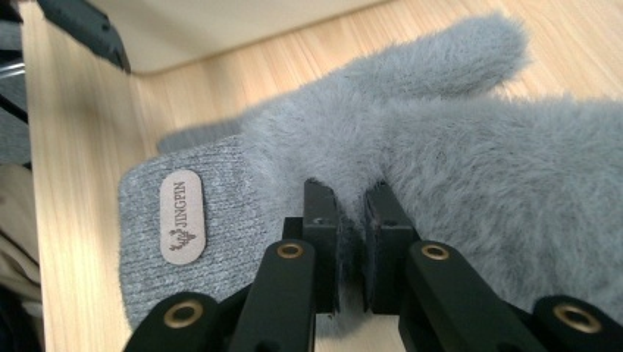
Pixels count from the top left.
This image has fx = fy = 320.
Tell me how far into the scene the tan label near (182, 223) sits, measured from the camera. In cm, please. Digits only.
9.9
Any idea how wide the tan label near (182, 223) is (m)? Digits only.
0.014
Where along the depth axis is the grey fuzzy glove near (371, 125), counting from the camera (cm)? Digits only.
11.4
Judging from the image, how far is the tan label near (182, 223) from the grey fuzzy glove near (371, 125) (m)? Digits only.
0.071
